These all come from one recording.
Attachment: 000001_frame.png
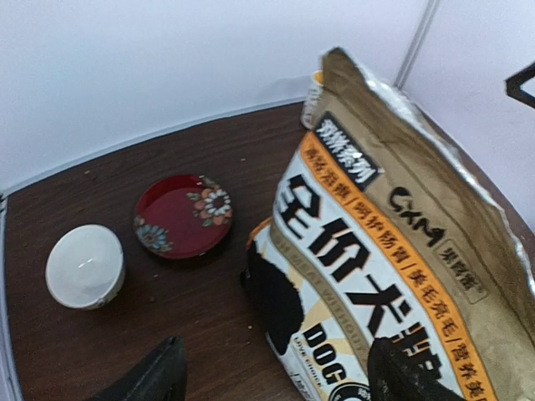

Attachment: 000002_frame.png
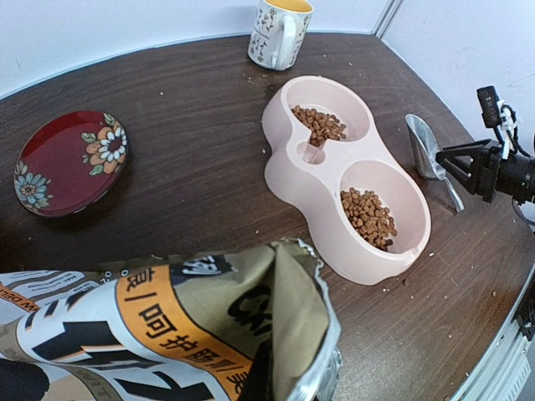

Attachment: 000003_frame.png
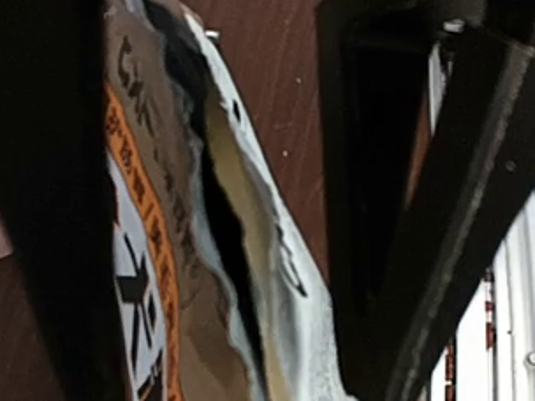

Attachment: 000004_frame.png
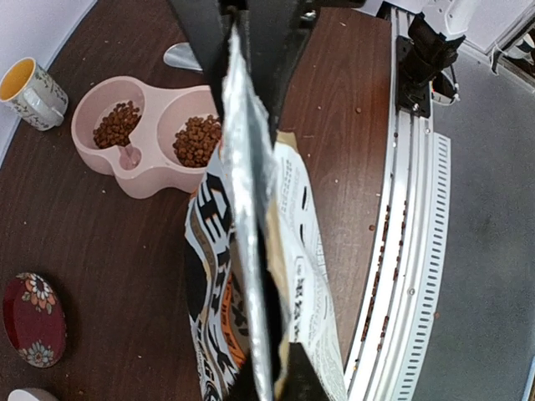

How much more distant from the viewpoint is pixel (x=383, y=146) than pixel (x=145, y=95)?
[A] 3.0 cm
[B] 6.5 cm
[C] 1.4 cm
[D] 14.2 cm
B
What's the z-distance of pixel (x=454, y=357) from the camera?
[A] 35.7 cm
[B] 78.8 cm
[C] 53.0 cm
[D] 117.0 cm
A
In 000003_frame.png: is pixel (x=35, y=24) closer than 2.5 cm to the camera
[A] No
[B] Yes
A
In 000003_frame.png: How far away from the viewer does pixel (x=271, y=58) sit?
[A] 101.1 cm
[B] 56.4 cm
B
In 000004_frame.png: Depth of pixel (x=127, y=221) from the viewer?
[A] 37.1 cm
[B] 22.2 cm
A
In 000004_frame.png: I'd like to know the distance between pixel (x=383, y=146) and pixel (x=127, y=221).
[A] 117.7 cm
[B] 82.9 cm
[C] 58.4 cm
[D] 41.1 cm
D
